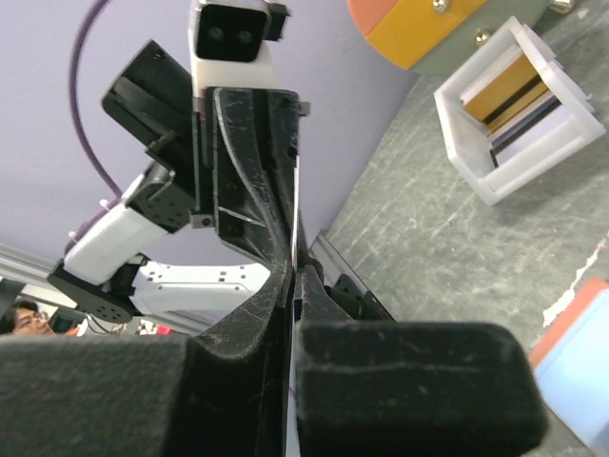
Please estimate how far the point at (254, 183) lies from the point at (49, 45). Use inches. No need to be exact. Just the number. 23
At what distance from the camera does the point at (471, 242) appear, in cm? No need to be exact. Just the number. 43
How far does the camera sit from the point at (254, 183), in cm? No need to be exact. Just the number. 22
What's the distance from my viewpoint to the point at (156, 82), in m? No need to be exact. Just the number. 0.28
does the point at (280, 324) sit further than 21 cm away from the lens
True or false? False
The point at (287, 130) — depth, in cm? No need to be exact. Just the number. 24
